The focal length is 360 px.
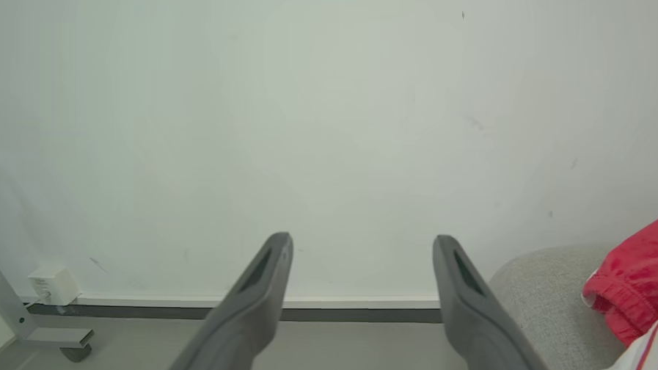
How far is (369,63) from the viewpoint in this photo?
22.78 inches

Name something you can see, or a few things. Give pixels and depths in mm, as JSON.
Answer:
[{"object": "seat", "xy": [544, 296], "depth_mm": 319}]

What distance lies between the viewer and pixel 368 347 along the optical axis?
717 mm

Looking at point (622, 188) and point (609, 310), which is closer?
point (609, 310)

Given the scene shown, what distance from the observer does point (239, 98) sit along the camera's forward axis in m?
0.657

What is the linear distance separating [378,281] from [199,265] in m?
0.410

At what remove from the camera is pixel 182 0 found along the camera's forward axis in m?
0.617

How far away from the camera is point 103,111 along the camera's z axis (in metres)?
0.739

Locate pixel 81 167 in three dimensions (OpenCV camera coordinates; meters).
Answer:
(-0.519, -0.034, 0.808)

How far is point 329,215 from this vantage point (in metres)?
0.703

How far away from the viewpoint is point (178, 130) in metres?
0.712

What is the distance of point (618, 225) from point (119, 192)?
0.977 metres

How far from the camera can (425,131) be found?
0.596 m

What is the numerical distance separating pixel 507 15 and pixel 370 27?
0.196 meters

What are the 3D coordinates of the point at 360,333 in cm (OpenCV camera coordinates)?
(6.7, 32.4, 75.6)

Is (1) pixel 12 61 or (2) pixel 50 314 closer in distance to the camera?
(1) pixel 12 61

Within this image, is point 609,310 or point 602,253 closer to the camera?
point 609,310

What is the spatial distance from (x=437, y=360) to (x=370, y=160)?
16.06 inches
